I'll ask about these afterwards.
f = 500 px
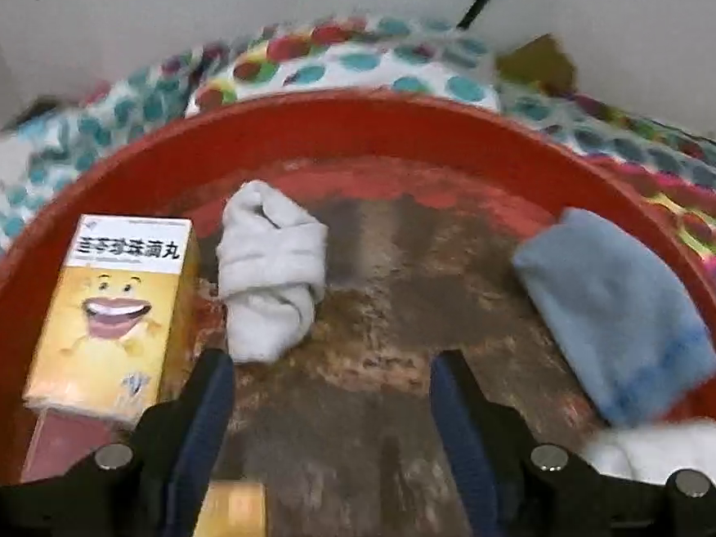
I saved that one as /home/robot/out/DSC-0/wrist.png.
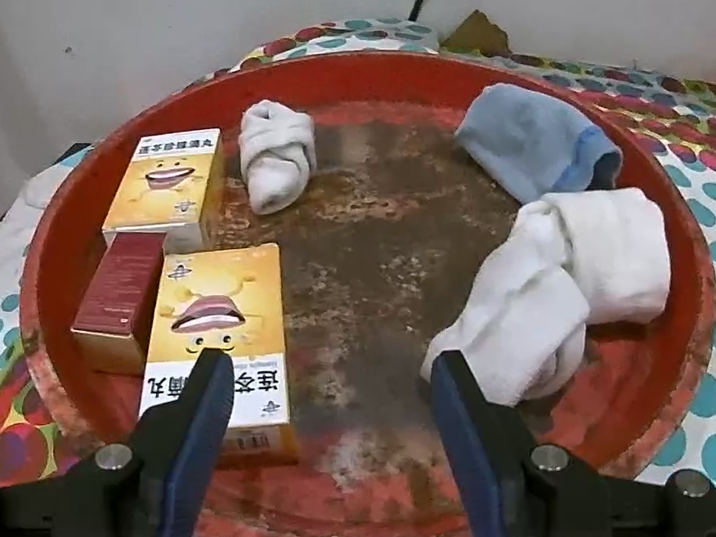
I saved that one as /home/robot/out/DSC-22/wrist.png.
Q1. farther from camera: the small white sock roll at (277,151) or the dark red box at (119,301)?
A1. the small white sock roll

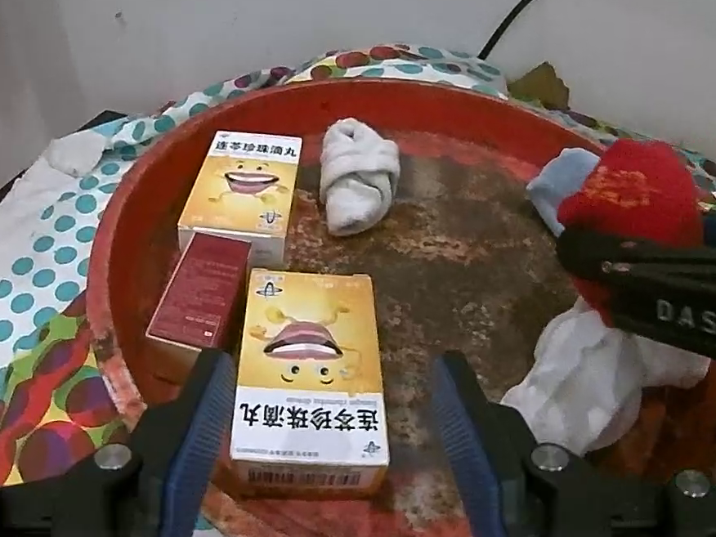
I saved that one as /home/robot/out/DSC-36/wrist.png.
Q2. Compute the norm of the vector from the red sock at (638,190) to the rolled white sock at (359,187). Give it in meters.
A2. 0.137 m

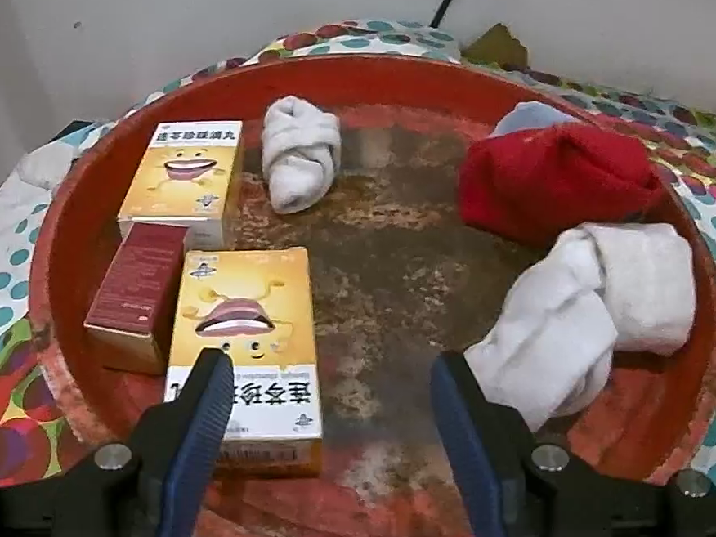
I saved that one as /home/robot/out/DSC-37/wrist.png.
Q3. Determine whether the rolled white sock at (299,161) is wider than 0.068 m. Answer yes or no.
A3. no

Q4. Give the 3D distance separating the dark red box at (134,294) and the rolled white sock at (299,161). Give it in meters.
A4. 0.111 m

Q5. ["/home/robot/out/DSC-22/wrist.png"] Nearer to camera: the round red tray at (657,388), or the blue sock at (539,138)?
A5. the round red tray

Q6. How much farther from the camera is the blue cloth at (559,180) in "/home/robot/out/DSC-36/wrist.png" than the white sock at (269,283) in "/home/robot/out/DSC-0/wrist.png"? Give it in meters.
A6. 0.094 m

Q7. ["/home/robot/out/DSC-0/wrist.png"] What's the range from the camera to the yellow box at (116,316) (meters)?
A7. 0.168 m

